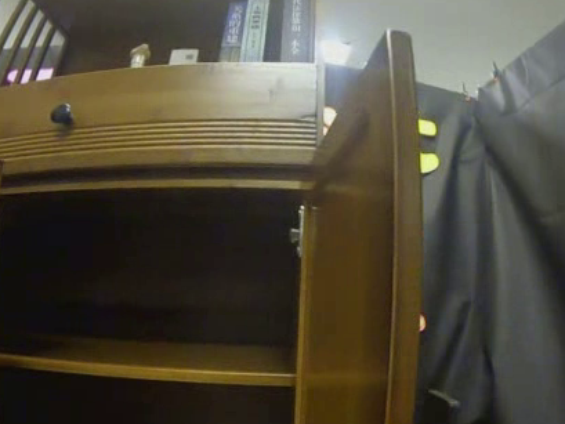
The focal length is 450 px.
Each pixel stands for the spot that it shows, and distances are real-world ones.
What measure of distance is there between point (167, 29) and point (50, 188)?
663 mm

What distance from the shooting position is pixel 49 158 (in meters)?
0.430

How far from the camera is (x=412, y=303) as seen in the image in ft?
0.479

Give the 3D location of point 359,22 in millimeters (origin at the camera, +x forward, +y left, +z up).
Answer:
(1547, -276, 833)

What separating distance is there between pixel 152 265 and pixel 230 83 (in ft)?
1.313

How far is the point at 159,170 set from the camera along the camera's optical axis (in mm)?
436

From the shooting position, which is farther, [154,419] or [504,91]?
[504,91]

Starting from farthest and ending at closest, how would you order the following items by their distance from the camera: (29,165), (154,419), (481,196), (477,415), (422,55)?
(422,55)
(481,196)
(477,415)
(154,419)
(29,165)

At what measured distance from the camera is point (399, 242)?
0.151 meters

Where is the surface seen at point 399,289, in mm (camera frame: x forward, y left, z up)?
(147, -40, -29)

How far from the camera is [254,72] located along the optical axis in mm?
482

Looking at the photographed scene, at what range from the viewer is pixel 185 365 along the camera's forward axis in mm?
410

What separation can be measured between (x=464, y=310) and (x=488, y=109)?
2.473ft

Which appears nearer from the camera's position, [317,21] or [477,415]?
[317,21]

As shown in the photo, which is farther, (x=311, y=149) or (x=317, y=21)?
(x=317, y=21)

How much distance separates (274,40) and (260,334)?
55.2 centimetres

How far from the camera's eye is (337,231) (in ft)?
0.855

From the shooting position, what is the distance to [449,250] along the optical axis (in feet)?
3.994

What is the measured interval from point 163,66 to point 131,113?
7.9cm

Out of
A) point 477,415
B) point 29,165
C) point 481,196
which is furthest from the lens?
point 481,196

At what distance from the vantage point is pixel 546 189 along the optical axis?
3.106 ft

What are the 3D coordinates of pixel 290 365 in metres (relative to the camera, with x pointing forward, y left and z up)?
(0.436, -0.008, -0.179)

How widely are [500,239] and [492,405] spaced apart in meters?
0.483
